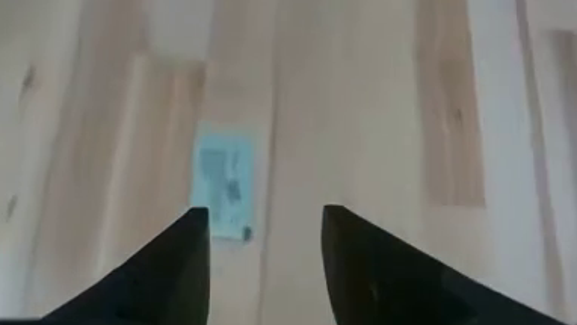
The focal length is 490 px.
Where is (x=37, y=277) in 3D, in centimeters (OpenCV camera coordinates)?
(-12.9, 5.9, 23.9)

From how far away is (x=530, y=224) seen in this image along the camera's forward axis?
0.313 m

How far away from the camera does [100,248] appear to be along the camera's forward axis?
25.1 cm

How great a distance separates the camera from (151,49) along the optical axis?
29.3 cm

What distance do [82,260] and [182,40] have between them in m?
0.145

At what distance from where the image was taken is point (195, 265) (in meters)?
0.079

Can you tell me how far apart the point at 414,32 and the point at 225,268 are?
7.97 inches

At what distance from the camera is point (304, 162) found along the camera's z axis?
0.293 m

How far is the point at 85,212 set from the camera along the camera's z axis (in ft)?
0.836

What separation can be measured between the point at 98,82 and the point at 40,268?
111mm

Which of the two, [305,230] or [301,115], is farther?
[301,115]

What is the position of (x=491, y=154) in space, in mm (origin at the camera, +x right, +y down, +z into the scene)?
(125, -5, 322)

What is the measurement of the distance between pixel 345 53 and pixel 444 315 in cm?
27.4

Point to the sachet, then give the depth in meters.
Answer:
(227, 183), 0.276 meters

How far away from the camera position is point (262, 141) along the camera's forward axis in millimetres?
291

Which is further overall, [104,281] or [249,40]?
[249,40]

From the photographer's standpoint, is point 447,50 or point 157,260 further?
point 447,50

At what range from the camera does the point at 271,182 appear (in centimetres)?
28.4
